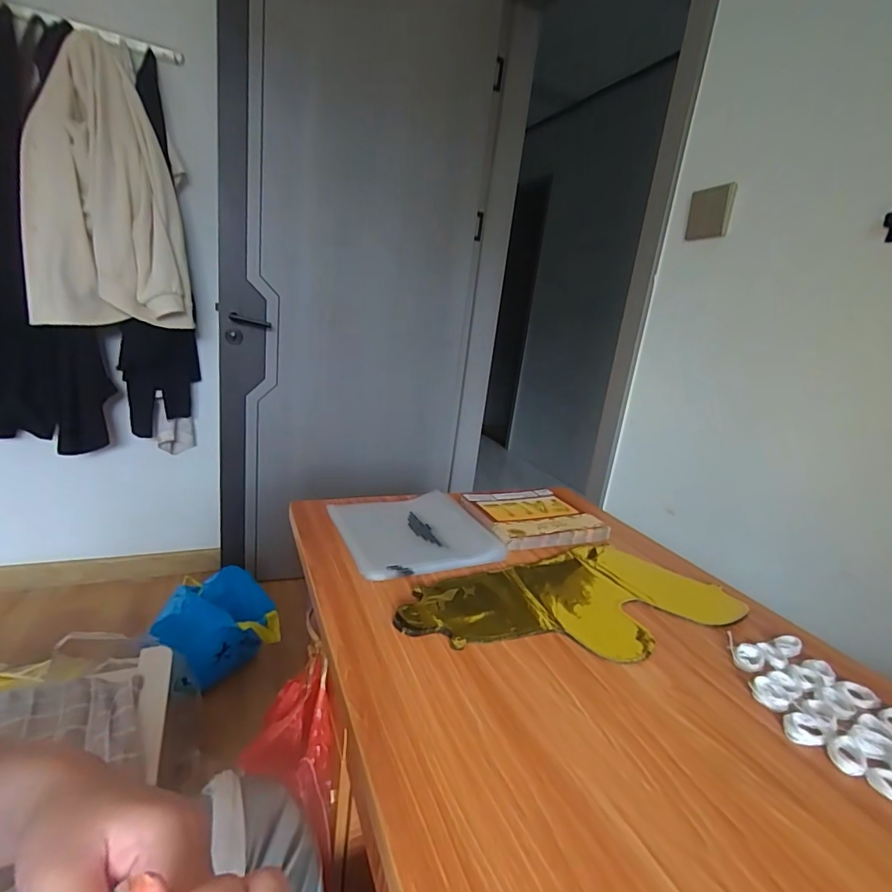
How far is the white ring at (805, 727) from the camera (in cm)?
41.9
